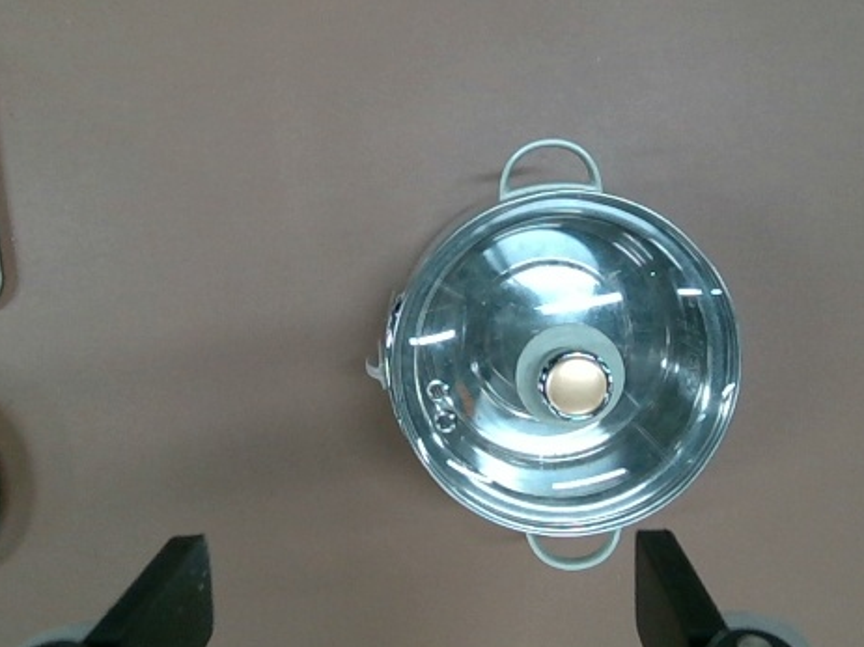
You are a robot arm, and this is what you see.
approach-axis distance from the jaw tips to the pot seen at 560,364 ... 28.4cm
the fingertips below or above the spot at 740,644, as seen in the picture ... above
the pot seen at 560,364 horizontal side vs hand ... right
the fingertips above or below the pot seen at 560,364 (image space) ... below
